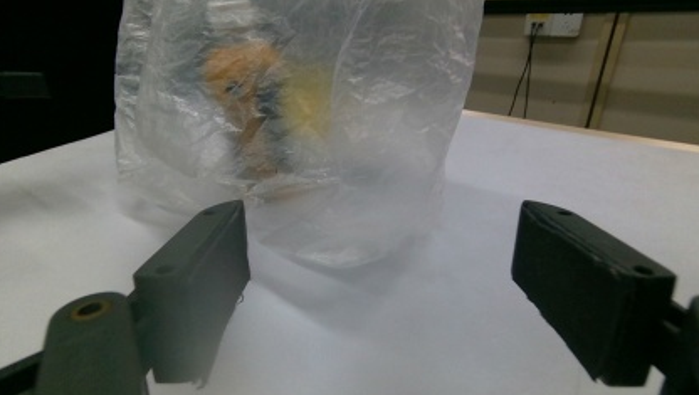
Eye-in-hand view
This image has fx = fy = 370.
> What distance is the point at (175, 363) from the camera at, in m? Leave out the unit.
0.069
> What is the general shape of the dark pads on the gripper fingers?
The dark pads are block-shaped, with flat faces and straight edges.
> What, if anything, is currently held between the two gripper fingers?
The gripper is not holding anything, as the space between its fingers is empty.
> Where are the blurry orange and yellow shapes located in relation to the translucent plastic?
The orange and yellow shapes are seen behind or inside the translucent plastic.
